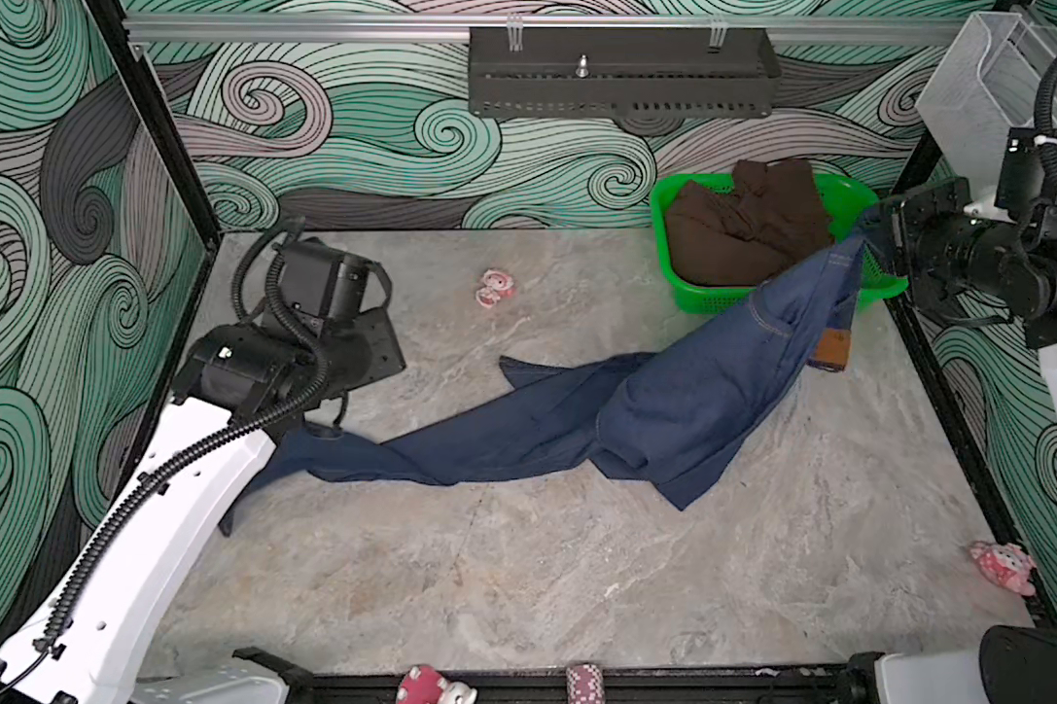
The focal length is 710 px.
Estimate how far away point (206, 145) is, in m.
1.174
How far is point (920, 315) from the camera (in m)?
1.196
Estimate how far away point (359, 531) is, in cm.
90.0
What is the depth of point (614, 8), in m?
0.985
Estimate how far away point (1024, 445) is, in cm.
95.6
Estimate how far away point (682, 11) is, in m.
0.989
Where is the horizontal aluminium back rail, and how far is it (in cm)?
(757, 25), 97.9 cm
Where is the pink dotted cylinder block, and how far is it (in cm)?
(586, 696), 74.3 cm
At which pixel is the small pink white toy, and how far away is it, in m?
(494, 284), 1.133 m
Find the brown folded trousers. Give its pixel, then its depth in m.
(703, 213), 1.159 m
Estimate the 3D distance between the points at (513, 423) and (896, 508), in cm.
51.3
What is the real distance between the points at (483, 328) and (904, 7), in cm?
75.8
